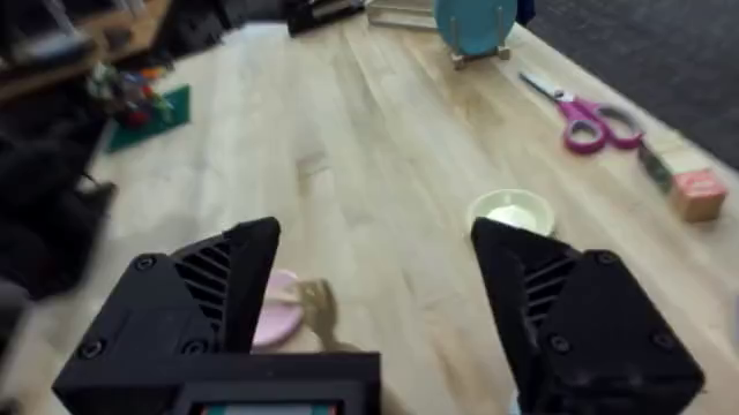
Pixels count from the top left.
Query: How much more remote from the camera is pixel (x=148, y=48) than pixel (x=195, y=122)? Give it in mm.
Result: 468 mm
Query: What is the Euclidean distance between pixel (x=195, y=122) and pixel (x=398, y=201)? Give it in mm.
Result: 463 mm
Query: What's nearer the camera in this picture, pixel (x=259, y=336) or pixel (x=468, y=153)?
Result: pixel (x=259, y=336)
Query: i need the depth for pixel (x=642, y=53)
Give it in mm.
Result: 1908 mm
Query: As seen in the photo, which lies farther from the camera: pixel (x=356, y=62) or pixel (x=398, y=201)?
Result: pixel (x=356, y=62)
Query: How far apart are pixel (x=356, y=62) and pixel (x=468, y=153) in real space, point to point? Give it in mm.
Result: 342 mm
